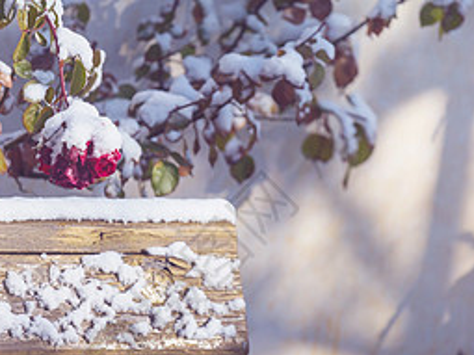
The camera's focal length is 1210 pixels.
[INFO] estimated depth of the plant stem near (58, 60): 1.9 m.
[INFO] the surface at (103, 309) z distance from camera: 1.9 m.
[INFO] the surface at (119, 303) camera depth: 1.9 m.
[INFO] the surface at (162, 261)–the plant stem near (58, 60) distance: 0.4 m.
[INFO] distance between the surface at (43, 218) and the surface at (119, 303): 0.2 m.
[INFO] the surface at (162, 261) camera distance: 1.9 m.
